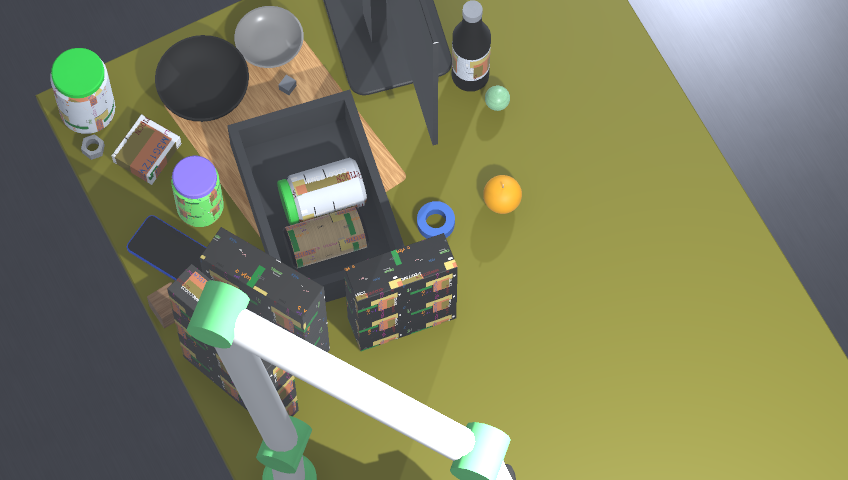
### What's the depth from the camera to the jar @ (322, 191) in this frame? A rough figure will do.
4.3 m.

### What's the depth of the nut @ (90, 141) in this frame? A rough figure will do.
4.4 m.

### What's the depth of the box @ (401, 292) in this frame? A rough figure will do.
4.1 m.

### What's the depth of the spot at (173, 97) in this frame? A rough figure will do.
4.4 m.

